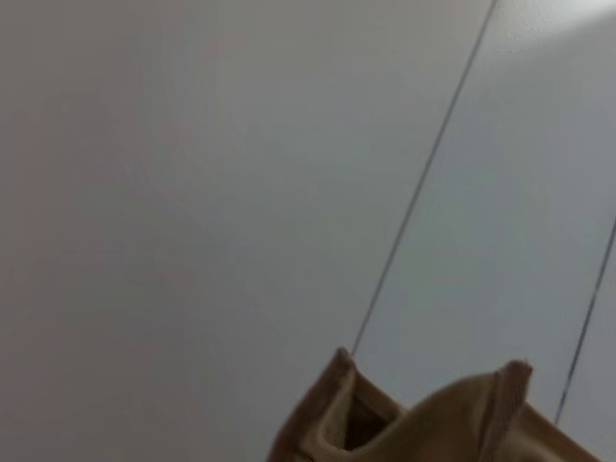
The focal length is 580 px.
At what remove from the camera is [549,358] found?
73.7 centimetres

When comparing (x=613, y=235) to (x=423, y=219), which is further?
(x=613, y=235)

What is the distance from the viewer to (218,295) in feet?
1.638

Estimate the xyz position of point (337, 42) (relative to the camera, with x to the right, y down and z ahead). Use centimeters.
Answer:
(3.6, -19.1, 59.0)

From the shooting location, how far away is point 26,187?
440 millimetres

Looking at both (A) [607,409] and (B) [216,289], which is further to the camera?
(A) [607,409]

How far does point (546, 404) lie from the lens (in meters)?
0.725

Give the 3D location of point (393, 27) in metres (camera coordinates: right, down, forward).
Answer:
(0.097, -0.218, 0.625)

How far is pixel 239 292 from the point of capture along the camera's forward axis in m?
0.508

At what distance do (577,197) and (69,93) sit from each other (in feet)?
2.049

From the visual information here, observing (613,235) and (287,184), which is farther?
(613,235)

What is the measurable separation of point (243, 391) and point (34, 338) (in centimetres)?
17.2

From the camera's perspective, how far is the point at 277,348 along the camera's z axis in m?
0.521

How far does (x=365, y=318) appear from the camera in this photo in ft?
1.864

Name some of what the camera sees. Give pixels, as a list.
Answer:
- bag [433, 423]

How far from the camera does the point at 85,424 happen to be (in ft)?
1.451

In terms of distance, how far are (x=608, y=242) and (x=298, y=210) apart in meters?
0.485

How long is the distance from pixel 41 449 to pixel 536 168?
0.605m
